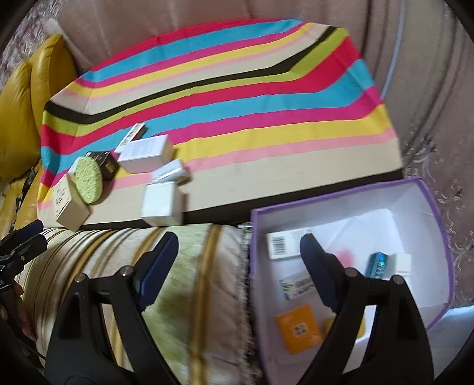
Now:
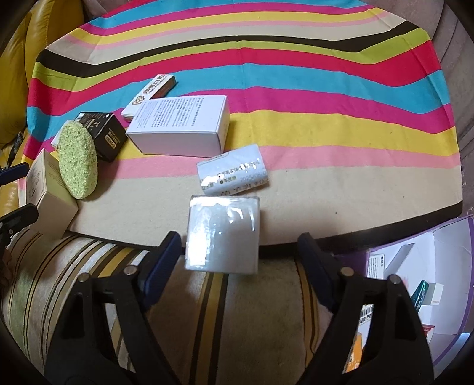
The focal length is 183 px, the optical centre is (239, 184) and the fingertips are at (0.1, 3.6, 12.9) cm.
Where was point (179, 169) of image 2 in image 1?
[146, 179]
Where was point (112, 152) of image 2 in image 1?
[110, 174]
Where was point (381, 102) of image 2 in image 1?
[295, 109]
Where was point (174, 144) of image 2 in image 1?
[142, 165]
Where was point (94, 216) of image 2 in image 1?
[99, 212]
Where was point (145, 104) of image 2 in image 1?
[127, 144]
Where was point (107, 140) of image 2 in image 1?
[106, 168]
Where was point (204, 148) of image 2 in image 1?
[155, 165]
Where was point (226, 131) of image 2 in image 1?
[170, 155]
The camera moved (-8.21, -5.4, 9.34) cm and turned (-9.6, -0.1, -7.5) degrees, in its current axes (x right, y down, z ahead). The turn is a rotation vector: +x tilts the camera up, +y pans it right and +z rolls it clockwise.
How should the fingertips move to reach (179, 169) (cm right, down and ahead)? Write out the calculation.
Match in image 1: (146, 179)
Lens distortion: small
Without the rotation = (146, 179) rotated by (9.6, 0.1, 7.5) degrees = (148, 135)
Shift in y = 135 - 169 = -34 px
Pixels from centre = 135 - 184 = -49 px
Depth = (focal length × move down - pixels from centre × move ahead) / shift = (183 × (-5.4) - (-49) × 9.34) / (-34) = (-988.2 - (-457.66)) / (-34) = -530.54 / (-34) = 15.6 cm
Right of the camera ≈ -5.4 cm
Down from the camera ≈ -1.3 cm
Offset = (right, down, depth) - fingertips = (-5.4, -1.3, 15.6) - (0.1, 3.6, 12.9) = (-5.5, -4.9, 2.7) cm
Between the fingers? no
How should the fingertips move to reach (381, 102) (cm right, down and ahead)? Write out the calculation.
Match in image 1: (295, 109)
Lens distortion: too large to triangulate
Depth by eye ≈ 18.6 cm
Right of the camera ≈ 20.7 cm
Down from the camera ≈ -12.0 cm
Offset = (right, down, depth) - fingertips = (20.7, -12.0, 18.6) - (0.1, 3.6, 12.9) = (20.6, -15.6, 5.7) cm
Between the fingers? no
